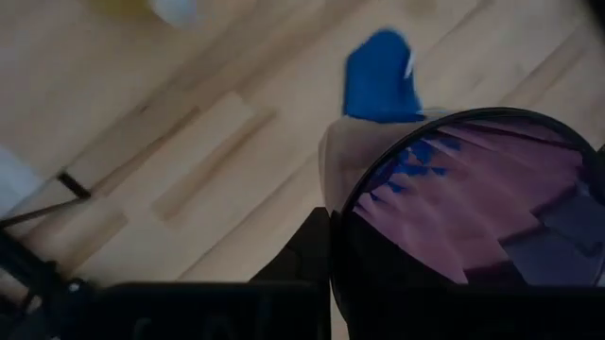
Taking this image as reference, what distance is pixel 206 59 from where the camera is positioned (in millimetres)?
381

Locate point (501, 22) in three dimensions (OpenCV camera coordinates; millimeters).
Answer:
(308, -236, 473)

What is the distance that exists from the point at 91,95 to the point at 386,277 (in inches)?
14.23

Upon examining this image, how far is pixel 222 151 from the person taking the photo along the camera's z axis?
0.393m

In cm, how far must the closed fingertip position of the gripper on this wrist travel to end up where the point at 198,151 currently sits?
31.5

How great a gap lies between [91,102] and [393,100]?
370 millimetres

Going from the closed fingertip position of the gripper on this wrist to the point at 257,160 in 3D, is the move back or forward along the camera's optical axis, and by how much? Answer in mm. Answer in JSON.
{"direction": "forward", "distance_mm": 294}

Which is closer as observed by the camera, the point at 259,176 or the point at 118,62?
the point at 118,62

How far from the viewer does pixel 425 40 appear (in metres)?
0.446

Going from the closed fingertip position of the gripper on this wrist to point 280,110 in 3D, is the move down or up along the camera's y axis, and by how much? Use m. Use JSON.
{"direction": "up", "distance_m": 0.101}

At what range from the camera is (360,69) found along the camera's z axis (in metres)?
0.421

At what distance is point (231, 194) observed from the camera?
0.399 m

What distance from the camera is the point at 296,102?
0.409 m

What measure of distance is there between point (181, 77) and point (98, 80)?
8.9 centimetres

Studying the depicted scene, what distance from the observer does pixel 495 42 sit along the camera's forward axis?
0.473 meters

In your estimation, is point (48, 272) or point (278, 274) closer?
point (278, 274)

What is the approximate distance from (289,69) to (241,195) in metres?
0.178

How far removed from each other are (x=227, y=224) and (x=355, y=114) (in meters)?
0.227

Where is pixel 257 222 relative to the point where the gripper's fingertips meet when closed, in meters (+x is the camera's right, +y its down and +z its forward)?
(-0.073, 0.047, 0.300)

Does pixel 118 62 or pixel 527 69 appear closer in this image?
pixel 118 62

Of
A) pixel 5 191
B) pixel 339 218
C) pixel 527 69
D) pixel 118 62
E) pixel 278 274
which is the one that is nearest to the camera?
pixel 278 274

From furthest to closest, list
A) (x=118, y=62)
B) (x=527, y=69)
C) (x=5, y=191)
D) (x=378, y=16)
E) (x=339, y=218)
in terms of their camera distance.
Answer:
(x=527, y=69), (x=378, y=16), (x=118, y=62), (x=5, y=191), (x=339, y=218)

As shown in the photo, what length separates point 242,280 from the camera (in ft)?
1.343

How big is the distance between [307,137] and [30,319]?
381 millimetres

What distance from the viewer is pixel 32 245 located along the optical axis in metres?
0.353

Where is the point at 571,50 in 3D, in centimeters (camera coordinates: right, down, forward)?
(44.6, -20.5, 50.7)

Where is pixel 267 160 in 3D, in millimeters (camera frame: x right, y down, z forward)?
(-49, -17, 406)
